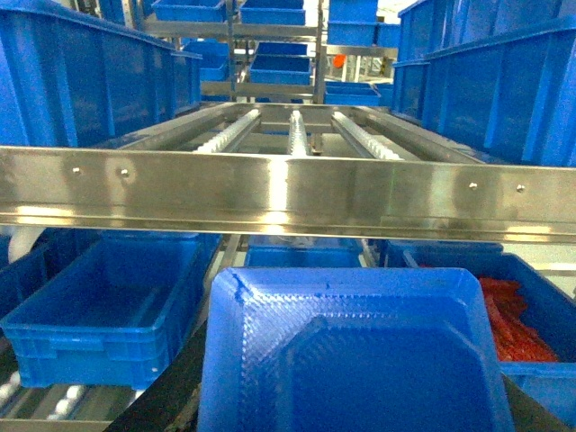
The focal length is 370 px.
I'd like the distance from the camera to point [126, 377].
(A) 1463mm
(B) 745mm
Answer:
(B) 745mm
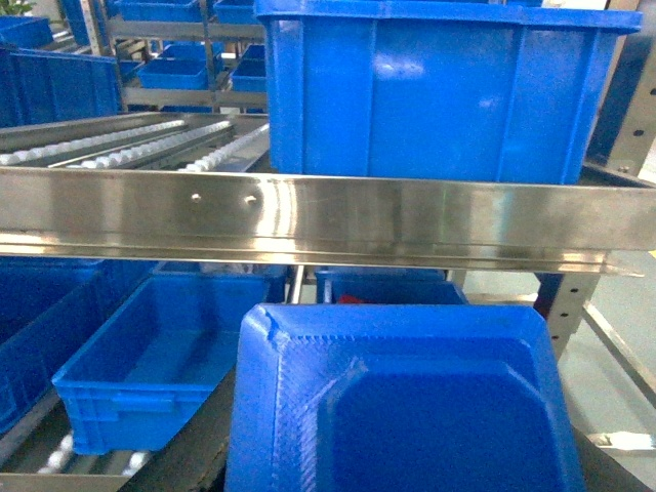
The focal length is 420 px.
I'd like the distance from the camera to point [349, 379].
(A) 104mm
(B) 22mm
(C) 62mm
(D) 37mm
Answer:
(C) 62mm
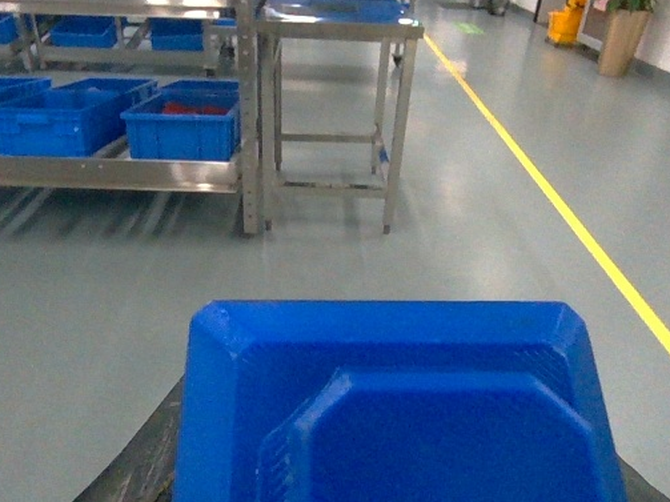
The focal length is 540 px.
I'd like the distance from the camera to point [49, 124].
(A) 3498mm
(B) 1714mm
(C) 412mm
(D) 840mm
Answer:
(B) 1714mm
